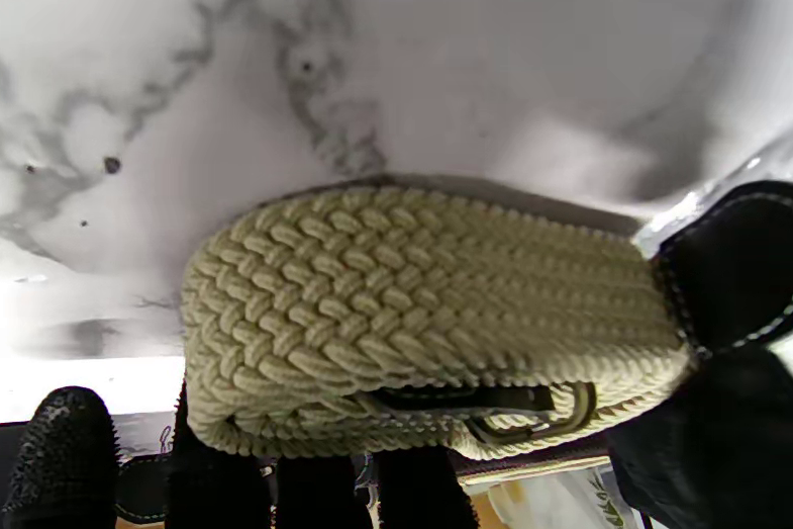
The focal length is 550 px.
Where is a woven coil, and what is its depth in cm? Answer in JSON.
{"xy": [369, 289], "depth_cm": 7.4}
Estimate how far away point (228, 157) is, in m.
0.080
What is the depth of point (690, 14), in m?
0.071
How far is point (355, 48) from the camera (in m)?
0.066
